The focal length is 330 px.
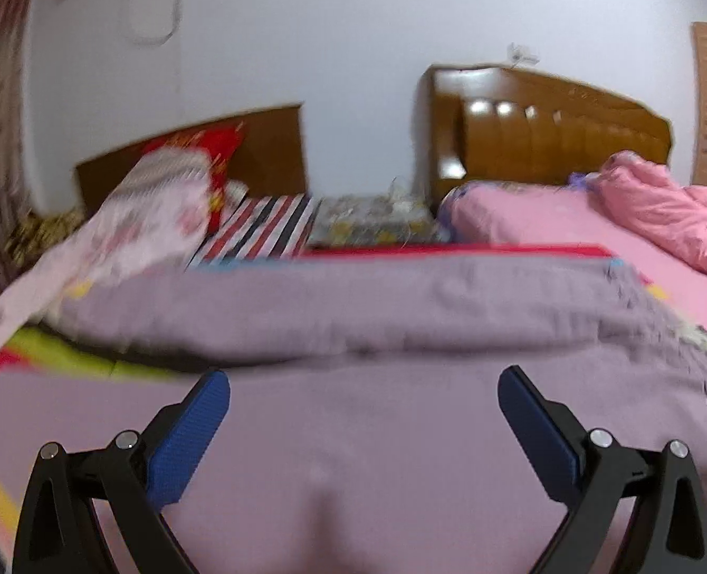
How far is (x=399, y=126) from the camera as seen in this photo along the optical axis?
4.665ft

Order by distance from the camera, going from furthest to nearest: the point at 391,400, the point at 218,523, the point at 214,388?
the point at 391,400, the point at 218,523, the point at 214,388

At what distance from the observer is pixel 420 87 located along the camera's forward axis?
1.32m

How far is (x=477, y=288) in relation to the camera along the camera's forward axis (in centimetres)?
39.3

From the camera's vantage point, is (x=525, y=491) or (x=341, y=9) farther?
(x=341, y=9)

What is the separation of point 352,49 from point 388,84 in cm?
24.7

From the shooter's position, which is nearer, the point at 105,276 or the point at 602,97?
the point at 105,276

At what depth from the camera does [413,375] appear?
11.00 inches

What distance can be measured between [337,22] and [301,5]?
20.4cm

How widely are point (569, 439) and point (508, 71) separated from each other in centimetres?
173.0

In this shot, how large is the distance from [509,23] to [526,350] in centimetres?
174.8

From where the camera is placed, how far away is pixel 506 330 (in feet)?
0.95

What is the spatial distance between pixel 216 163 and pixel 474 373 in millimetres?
1337

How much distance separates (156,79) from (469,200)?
1.67 meters

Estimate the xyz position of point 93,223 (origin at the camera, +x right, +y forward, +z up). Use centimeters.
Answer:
(-116.6, 109.2, 27.5)

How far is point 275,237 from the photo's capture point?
1.13 meters

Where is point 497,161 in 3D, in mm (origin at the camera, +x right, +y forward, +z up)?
(668, 1329, 583)

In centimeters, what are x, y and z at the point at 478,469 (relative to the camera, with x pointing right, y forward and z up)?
(8.8, 19.3, -13.1)

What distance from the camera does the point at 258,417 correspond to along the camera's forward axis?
25.2 cm

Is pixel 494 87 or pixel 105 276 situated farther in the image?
pixel 494 87

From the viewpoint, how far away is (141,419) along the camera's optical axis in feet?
0.79

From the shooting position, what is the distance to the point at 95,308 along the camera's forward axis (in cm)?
40.7

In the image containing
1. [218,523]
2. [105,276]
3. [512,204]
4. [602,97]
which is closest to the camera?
[218,523]
